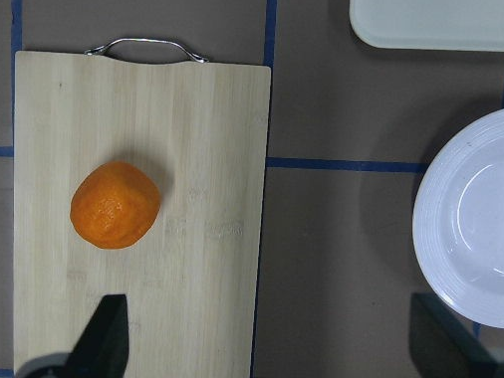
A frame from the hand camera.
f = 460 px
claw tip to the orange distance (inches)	9.9
